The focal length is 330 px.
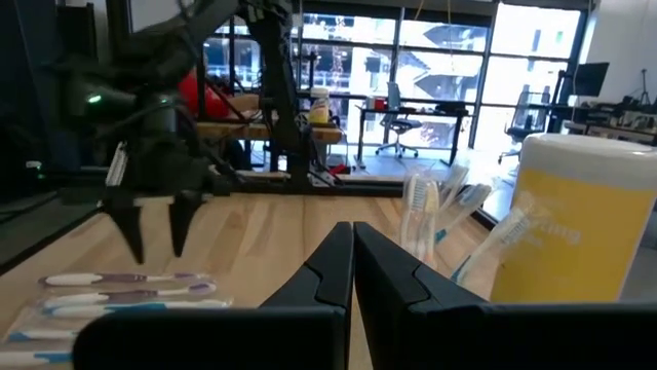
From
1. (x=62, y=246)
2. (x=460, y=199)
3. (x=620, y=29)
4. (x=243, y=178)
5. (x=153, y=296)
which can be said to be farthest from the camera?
(x=620, y=29)

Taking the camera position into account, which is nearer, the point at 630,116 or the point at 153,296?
the point at 153,296

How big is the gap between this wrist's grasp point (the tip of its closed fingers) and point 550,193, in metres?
0.253

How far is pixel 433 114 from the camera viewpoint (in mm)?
4513

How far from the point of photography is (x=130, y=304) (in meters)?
0.358

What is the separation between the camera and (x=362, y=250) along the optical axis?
0.088 metres

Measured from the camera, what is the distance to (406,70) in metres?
4.585

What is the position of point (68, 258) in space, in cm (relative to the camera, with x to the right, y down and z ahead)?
(-35.1, 10.4, 44.8)

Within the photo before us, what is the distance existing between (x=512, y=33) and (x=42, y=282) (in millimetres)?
5347

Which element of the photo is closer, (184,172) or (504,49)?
(184,172)

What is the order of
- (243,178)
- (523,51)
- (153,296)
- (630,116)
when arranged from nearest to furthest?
(153,296) < (243,178) < (630,116) < (523,51)

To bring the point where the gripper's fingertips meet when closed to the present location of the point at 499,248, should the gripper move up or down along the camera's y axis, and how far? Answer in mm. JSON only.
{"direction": "down", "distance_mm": 35}

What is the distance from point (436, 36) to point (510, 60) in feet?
3.492

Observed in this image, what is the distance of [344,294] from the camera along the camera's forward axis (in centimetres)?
6.2

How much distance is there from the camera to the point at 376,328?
3.20 inches

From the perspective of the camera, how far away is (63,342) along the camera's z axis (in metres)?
0.307

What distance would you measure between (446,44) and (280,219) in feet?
15.246

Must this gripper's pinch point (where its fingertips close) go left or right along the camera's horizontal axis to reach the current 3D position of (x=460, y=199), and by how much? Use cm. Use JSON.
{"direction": "right", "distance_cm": 12.6}

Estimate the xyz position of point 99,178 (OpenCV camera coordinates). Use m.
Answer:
(-0.506, -0.008, 0.736)

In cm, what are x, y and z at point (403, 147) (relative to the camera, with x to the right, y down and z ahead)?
(107.3, -48.2, 464.2)

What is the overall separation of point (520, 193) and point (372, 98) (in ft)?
14.652

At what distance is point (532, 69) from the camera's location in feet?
14.805

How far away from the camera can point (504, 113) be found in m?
4.556

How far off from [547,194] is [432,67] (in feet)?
15.572

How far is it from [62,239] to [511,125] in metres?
4.949

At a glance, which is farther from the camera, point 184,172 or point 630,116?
point 630,116

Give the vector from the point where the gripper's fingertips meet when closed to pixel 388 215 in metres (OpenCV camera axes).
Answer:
(0.112, 0.047, 0.556)
